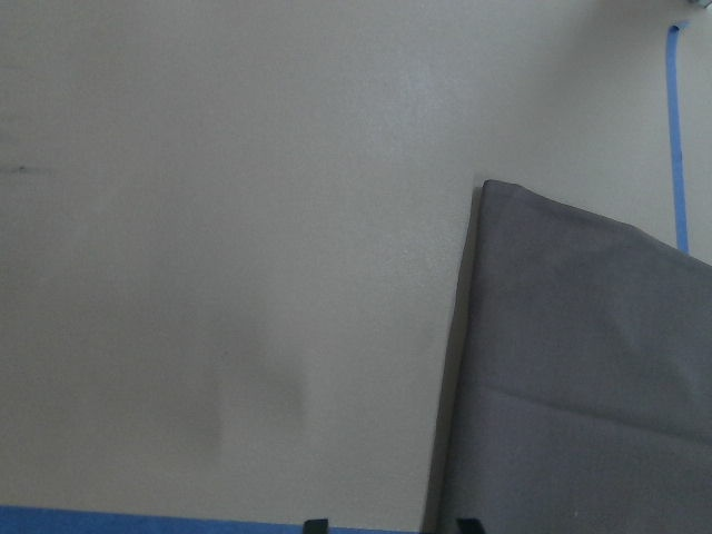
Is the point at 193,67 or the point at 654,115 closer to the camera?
the point at 193,67

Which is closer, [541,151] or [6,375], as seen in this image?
[6,375]

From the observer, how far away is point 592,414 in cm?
26.8

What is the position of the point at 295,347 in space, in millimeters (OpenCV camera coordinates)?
(-26, 33, 220)

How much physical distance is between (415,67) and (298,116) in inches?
3.02

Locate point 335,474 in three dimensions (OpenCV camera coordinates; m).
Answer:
(-0.009, 0.085, 0.214)

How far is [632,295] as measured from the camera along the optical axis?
0.984 ft

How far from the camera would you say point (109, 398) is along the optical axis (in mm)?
190

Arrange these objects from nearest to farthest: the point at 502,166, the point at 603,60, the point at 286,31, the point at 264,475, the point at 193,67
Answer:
1. the point at 264,475
2. the point at 193,67
3. the point at 286,31
4. the point at 502,166
5. the point at 603,60

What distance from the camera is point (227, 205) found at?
0.731 feet

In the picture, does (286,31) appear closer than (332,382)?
No

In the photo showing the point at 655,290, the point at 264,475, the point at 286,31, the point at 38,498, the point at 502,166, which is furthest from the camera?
the point at 655,290

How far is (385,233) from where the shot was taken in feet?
0.816

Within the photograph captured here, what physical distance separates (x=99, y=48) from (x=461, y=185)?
17.9 cm

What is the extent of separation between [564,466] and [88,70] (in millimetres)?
282

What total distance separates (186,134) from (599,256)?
23.1 cm

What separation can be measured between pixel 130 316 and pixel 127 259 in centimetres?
2.3

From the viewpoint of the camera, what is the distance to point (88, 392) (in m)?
0.188

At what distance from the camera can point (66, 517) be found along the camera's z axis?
0.177 meters

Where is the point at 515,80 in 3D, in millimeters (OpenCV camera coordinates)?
(94, -111, 304)

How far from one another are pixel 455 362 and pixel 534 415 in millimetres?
49

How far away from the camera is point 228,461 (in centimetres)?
20.0

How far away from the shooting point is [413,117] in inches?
10.65
